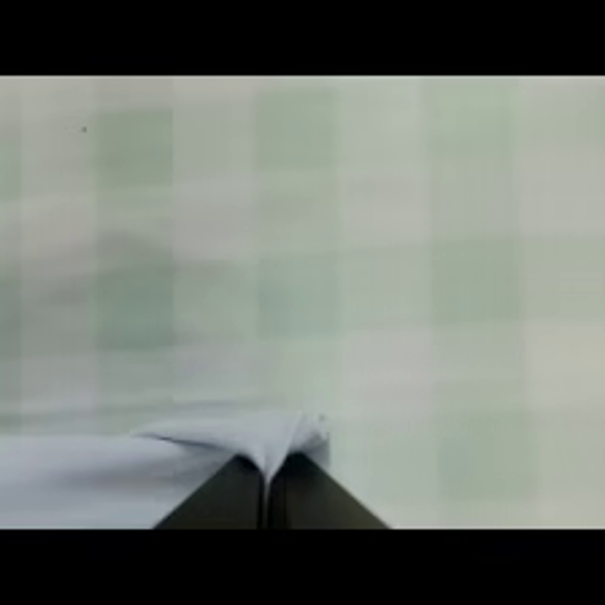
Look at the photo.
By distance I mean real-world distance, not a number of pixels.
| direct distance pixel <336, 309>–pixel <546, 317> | 4 inches |
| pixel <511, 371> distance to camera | 11 inches |
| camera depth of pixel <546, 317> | 11 inches |
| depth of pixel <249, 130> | 12 inches |
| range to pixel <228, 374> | 11 inches |
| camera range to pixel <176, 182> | 12 inches |
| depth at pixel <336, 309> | 11 inches |
